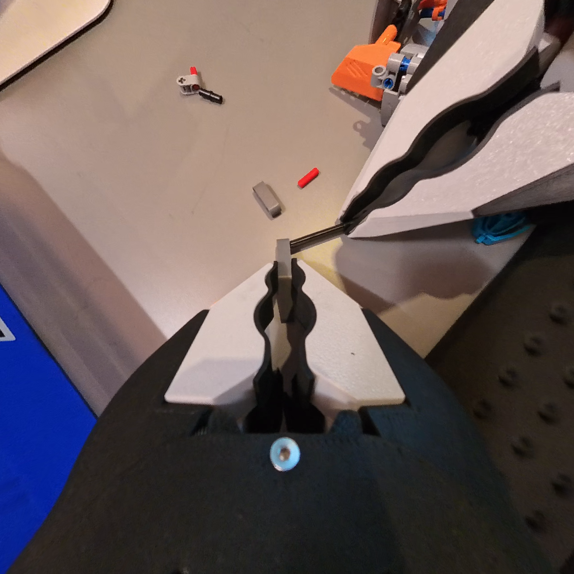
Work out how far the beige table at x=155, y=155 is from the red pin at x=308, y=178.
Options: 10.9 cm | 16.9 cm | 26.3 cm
10.9 cm
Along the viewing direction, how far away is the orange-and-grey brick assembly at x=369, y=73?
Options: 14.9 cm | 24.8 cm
14.9 cm
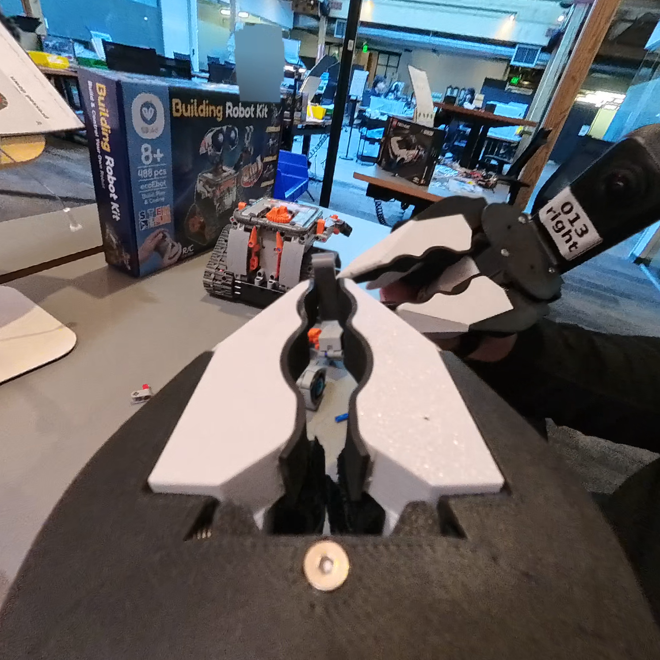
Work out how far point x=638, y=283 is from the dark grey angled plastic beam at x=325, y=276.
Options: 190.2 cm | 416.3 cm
416.3 cm
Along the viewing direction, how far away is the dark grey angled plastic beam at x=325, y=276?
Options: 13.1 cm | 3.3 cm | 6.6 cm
13.1 cm
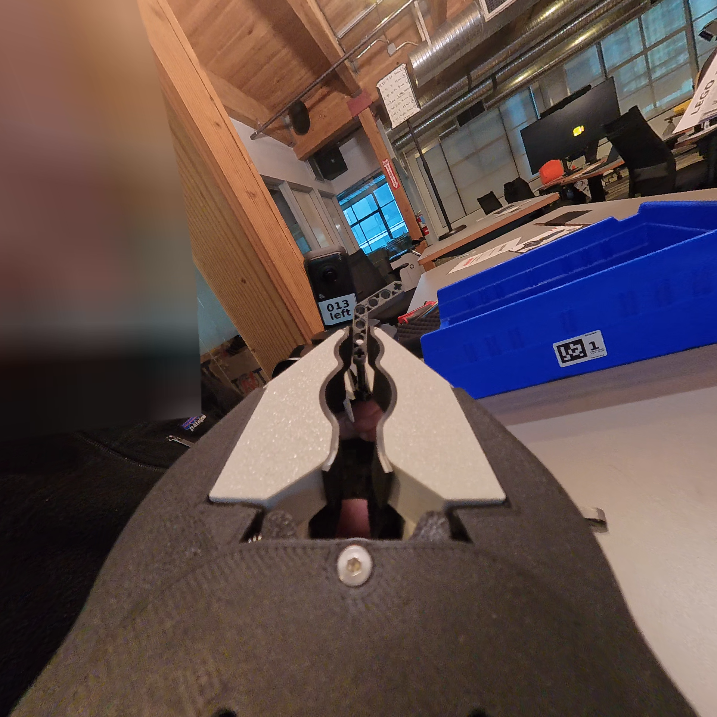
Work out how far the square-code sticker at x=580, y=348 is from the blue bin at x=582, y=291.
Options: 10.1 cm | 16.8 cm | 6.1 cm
6.1 cm
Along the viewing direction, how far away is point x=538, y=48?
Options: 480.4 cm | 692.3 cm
480.4 cm
